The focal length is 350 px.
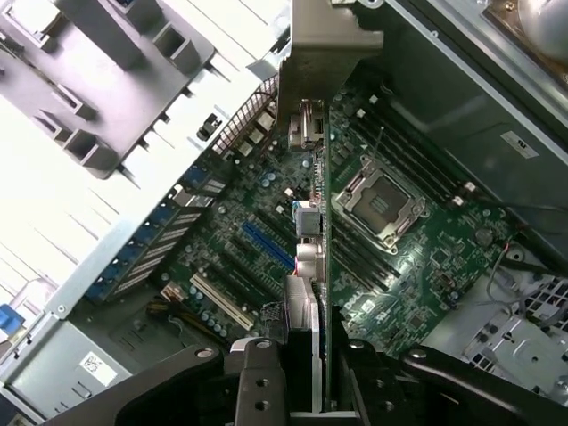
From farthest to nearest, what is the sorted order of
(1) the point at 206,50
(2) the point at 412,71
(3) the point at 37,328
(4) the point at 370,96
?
(1) the point at 206,50
(4) the point at 370,96
(2) the point at 412,71
(3) the point at 37,328

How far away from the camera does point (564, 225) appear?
0.335 meters

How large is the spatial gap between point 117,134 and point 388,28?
31.2 cm

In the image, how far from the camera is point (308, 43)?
3.62 inches

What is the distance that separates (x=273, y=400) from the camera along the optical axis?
76mm

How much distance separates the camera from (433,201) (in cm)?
39.5

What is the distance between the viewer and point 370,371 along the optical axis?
0.091 meters

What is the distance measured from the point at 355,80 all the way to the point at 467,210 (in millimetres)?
194

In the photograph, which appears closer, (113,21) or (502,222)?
(113,21)

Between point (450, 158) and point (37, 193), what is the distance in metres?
0.483

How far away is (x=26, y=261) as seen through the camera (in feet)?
1.360

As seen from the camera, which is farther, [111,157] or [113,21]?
[111,157]

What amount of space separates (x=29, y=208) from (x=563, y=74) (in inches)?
25.77

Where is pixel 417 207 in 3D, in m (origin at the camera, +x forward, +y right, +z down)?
(0.393, 0.150, -0.006)

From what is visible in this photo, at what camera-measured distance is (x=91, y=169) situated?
1.334 ft

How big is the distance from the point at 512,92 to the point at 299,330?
9.45 inches

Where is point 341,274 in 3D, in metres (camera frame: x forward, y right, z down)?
(0.396, 0.065, 0.070)

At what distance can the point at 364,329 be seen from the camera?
0.396 m

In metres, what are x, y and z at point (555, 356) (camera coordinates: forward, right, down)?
(0.322, 0.252, 0.134)

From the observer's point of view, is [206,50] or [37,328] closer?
[37,328]

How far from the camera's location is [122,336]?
281 millimetres

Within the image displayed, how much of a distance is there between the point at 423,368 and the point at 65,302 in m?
0.248

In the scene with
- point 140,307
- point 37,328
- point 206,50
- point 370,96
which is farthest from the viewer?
point 206,50
